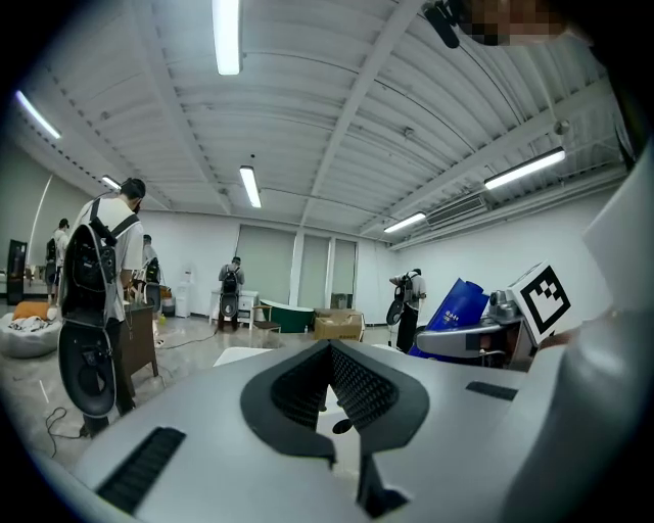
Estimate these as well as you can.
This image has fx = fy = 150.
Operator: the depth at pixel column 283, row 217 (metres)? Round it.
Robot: 3.90
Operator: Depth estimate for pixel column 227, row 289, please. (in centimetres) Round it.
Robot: 269
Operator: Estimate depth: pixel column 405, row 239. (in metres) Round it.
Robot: 4.36
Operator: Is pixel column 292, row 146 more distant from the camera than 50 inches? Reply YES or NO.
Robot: YES
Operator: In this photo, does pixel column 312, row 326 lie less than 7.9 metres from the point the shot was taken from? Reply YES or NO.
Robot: YES
